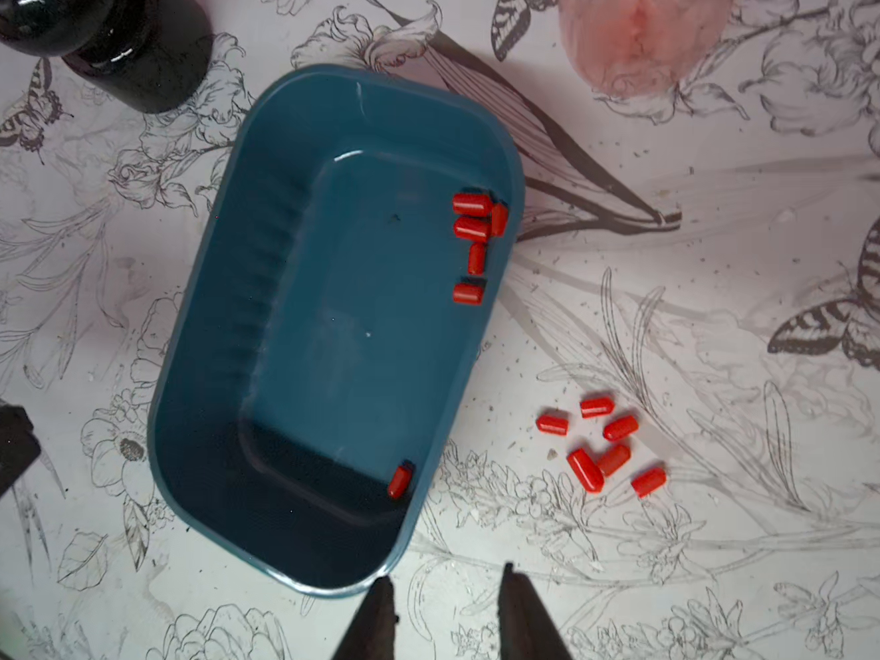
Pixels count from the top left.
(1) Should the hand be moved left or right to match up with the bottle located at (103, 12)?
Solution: left
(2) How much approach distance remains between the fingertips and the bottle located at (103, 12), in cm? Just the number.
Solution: 25.5
